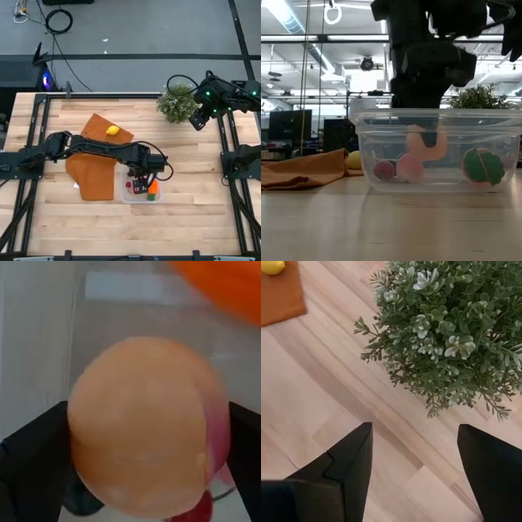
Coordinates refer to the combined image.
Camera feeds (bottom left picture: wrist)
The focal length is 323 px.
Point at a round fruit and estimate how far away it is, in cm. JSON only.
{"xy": [148, 426], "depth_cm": 8.0}
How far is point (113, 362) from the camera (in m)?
0.09
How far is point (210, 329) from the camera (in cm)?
14.8
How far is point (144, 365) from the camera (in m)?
0.09
